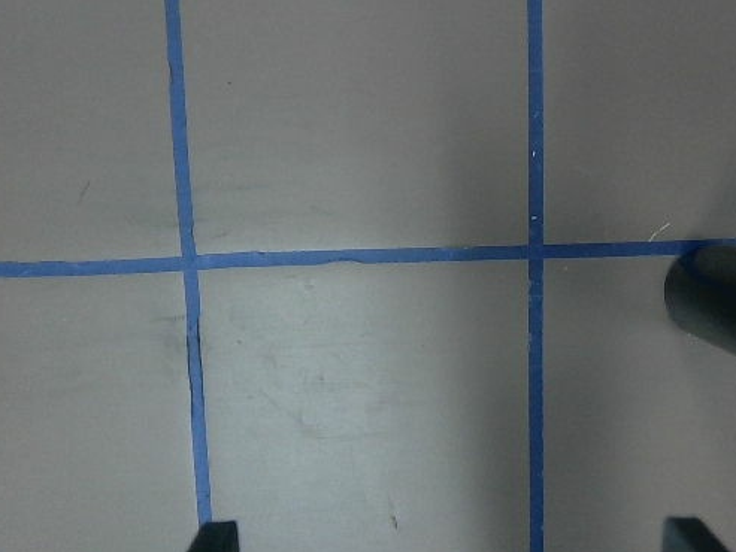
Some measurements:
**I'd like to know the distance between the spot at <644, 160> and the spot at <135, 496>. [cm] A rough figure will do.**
43 centimetres

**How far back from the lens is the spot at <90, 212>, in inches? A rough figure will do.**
19 inches

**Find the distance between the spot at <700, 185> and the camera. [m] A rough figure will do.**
0.47 metres

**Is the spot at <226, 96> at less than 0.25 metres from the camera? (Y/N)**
N

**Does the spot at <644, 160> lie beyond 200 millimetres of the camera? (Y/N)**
Y

